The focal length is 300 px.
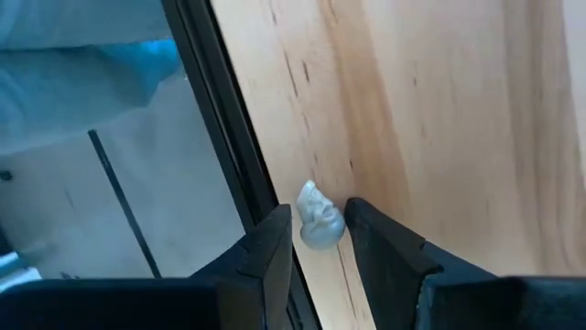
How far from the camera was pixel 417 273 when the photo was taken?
60 mm

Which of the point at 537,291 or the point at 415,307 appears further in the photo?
the point at 415,307

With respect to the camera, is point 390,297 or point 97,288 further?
point 390,297

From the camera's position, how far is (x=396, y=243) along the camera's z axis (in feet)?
0.242

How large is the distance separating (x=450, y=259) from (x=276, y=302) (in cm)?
4.2

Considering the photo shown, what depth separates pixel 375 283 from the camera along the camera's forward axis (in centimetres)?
8.2

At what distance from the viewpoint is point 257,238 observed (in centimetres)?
7.5

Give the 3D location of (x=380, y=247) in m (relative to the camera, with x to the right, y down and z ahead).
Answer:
(0.022, 0.022, 0.079)

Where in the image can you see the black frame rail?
(229, 146)

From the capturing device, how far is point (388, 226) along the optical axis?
0.274 ft

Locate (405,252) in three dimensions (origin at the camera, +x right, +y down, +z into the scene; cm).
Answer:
(2.5, 2.0, 6.9)

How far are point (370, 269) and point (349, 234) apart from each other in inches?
1.05

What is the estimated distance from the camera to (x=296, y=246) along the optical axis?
12.3cm

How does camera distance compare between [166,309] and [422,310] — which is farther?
[422,310]

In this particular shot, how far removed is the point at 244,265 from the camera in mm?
62

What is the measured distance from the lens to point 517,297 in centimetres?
3.6

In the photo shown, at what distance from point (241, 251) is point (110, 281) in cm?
3.5
